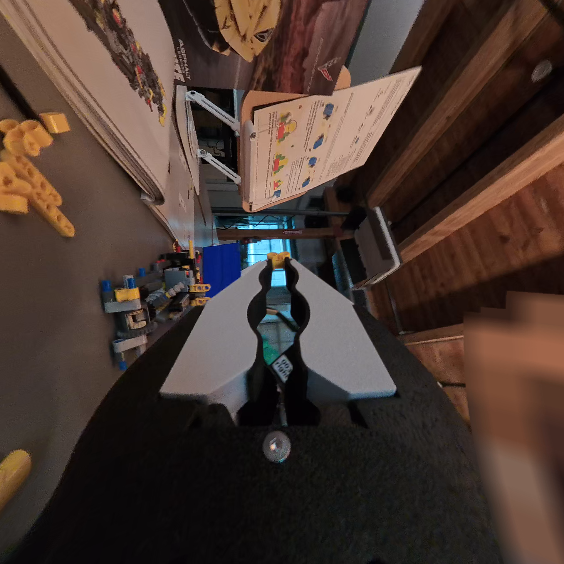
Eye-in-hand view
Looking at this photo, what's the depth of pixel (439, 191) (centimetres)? 316.2
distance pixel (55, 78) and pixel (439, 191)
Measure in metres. 3.917
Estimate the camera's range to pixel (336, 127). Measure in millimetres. 557
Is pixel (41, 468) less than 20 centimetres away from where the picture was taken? yep
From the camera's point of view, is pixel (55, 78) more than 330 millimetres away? nope
